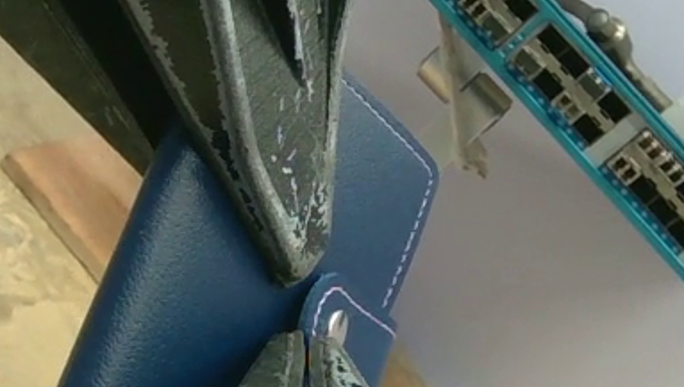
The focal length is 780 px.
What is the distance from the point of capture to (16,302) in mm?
447

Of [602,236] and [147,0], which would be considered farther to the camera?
[602,236]

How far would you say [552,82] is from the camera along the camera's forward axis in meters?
0.384

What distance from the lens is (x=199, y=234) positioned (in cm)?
13.2

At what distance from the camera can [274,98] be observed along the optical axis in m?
0.135

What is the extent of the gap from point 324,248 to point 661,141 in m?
0.277

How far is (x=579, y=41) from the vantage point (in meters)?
0.378

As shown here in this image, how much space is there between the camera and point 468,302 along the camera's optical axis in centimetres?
73.5

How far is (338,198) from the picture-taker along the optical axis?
0.532ft

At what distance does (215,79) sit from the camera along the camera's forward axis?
12.1cm

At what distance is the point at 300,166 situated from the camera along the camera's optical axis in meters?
0.141

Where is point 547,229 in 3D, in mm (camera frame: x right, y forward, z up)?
(182, 694, -32)

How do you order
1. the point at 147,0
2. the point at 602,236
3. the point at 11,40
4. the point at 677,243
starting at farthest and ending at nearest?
the point at 602,236, the point at 677,243, the point at 11,40, the point at 147,0

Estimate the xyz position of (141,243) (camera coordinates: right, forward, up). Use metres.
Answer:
(-0.032, 0.124, -0.008)

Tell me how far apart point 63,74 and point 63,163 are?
0.434 m

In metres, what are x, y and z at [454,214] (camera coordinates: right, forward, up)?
(0.103, 0.724, -0.020)

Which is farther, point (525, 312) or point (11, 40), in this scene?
point (525, 312)

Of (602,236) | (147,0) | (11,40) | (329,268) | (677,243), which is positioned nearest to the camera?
(147,0)

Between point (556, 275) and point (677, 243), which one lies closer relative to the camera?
point (677, 243)

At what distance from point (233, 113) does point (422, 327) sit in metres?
0.655

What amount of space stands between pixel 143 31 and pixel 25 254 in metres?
0.401

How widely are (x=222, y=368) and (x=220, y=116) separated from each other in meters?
0.043
